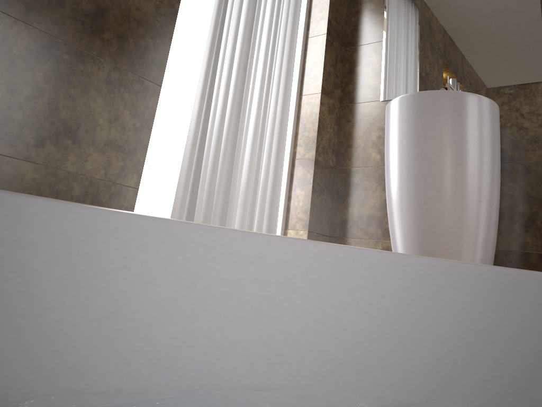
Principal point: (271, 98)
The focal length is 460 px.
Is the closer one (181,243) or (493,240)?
(181,243)

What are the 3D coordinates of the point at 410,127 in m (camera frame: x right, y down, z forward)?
(0.55, 0.12, 1.80)

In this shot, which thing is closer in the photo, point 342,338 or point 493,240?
point 342,338

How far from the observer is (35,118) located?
1.24m

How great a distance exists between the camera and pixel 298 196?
7.53ft

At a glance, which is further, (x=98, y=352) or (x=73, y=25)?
(x=73, y=25)

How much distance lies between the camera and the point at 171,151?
2774mm

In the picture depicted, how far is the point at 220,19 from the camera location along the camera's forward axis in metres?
1.81

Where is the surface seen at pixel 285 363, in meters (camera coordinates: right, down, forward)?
(0.01, 0.22, 0.37)

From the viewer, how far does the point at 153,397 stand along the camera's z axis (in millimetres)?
313

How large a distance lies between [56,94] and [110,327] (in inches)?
42.9

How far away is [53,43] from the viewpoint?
4.28 feet

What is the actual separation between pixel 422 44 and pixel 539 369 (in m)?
2.11

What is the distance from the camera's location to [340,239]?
2295 mm

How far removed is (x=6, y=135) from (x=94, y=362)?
40.5 inches

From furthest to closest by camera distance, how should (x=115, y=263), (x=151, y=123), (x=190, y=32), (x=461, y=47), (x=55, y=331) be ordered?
(x=190, y=32), (x=461, y=47), (x=151, y=123), (x=115, y=263), (x=55, y=331)

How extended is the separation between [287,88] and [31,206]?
5.74 feet

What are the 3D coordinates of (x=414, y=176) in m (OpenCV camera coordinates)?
(0.54, 0.30, 1.73)

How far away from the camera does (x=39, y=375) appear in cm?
30

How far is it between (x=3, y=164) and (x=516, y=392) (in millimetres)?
1182

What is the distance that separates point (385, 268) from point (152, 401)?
28 centimetres

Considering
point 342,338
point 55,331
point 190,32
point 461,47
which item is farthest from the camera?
point 190,32

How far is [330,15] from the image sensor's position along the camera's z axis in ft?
8.60
